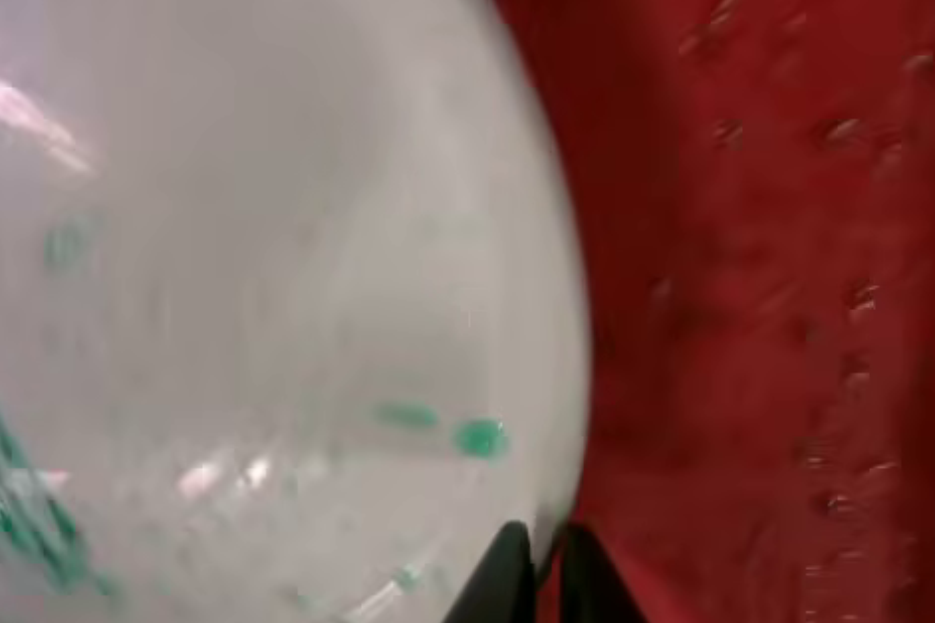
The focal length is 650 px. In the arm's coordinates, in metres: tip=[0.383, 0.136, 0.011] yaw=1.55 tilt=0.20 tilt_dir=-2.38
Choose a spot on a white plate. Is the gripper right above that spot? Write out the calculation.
White plate: pixel (255, 344)
Going straight down, the gripper lands at: (562, 478)
Gap right in the picture ≈ -0.054 m
Gap up in the picture ≈ 0.023 m
Picture right, in the arm's axes = (cos(yaw), sin(yaw)) = (cos(1.55), sin(1.55)) = (0.021, 1.000)
Picture up, in the arm's axes = (-sin(yaw), cos(yaw)) = (-1.000, 0.021)
Move = gap right · picture right + gap up · picture up = -0.054 · (0.021, 1.000) + 0.023 · (-1.000, 0.021) = (-0.024, -0.054) m
Goal = tip + move = (0.383, 0.136) + (-0.024, -0.054) = (0.359, 0.082) m
Distance to move = √((-0.024)² + (-0.054)²) = 0.059 m
Lined up (within 0.02 m)? 0.059 ≥ 0.02, so no
